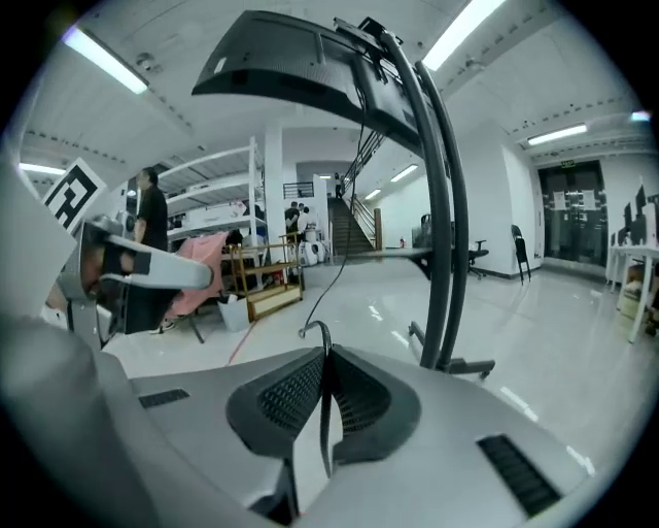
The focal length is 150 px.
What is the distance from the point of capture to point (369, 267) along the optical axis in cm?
247.3

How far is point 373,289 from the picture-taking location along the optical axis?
2110 mm

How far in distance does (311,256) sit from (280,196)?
1050 mm

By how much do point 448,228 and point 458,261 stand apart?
22.8cm

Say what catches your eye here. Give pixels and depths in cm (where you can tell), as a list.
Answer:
- stand (445, 217): 32.5 cm
- cable (326, 411)

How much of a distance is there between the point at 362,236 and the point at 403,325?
408.7cm

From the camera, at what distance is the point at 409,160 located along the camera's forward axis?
3.535 metres

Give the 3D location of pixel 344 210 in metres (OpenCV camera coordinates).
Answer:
(0.639, -2.484, 6.418)

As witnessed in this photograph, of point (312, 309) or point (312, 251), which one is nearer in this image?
point (312, 309)

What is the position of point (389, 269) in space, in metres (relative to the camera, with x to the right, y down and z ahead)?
(1.016, 0.013, 2.529)

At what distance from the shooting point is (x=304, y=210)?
15.259 ft

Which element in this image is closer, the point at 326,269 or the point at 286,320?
the point at 286,320

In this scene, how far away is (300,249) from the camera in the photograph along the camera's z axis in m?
2.540

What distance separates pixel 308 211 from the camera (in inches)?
185.73

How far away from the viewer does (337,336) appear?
1084 mm

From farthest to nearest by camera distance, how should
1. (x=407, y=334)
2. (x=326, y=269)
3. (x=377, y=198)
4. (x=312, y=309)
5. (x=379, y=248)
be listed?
(x=377, y=198)
(x=379, y=248)
(x=326, y=269)
(x=312, y=309)
(x=407, y=334)

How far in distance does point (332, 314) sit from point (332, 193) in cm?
762.0

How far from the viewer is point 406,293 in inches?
72.63
